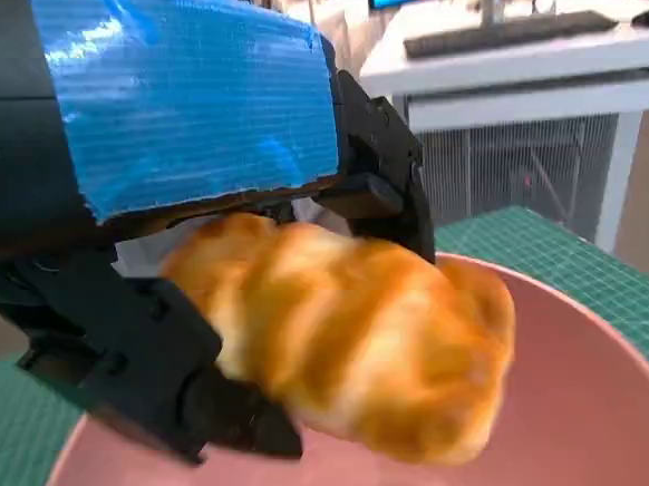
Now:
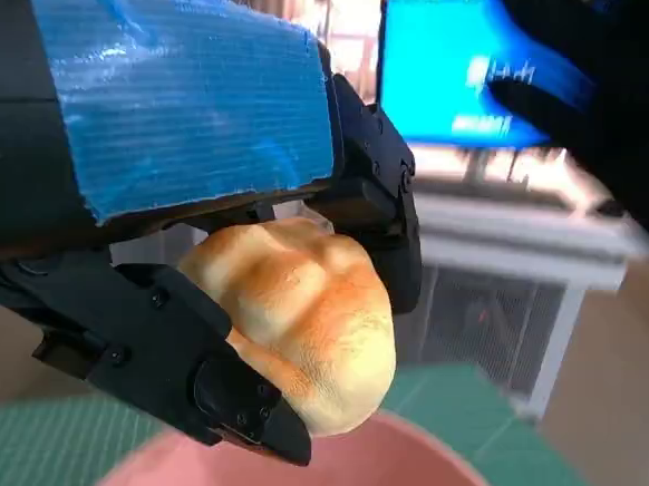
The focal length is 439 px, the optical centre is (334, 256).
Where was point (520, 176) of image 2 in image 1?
[546, 4]
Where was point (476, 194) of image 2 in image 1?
[498, 39]
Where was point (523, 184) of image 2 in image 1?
[551, 12]
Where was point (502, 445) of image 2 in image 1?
[569, 274]
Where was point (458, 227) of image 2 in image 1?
[483, 80]
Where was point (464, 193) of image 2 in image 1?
[484, 42]
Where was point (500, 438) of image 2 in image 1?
[566, 268]
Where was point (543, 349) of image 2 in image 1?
[600, 197]
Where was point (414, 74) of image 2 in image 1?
out of view
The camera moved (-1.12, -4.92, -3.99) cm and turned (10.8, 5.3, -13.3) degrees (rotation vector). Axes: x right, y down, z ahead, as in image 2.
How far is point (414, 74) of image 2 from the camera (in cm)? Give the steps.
Same point in image 1: out of view, so can't triangulate
Estimated depth ≈ 103.3 cm
